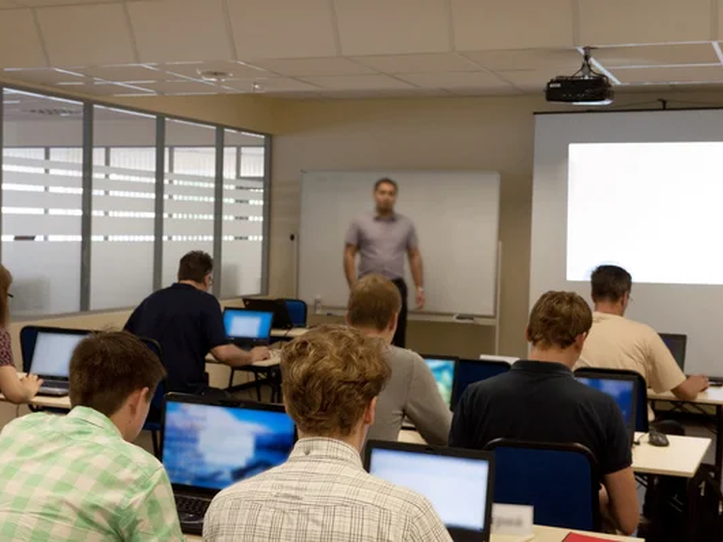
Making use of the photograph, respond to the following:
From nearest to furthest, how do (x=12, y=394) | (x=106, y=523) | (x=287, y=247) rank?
(x=106, y=523) → (x=12, y=394) → (x=287, y=247)

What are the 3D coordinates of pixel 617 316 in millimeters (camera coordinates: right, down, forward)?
(1329, 237, 5039)

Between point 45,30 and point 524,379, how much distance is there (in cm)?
492

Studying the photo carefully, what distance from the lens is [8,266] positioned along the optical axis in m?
7.23

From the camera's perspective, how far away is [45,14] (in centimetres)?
665

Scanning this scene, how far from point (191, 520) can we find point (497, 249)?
22.6 ft

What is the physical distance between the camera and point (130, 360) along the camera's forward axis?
225cm

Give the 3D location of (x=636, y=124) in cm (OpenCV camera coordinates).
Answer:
(244, -130, 861)

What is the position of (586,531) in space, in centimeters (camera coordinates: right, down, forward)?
(67, 78, 289)

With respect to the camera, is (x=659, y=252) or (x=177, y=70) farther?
(x=659, y=252)

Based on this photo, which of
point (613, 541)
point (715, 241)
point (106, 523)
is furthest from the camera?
point (715, 241)

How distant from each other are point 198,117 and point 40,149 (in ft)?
6.87

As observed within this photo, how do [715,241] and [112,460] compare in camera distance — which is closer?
[112,460]

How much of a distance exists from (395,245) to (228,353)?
3466 mm

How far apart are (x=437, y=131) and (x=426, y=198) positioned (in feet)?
2.47

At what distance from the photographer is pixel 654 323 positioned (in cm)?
868

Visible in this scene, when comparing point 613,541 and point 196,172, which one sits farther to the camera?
point 196,172

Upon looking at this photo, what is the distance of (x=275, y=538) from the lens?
63.8 inches

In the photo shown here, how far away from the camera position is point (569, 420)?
2.95 m

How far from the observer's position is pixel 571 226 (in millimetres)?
8866

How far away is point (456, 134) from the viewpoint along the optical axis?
9.77 m

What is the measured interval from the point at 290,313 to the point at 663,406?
11.7 feet

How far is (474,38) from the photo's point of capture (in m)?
5.78
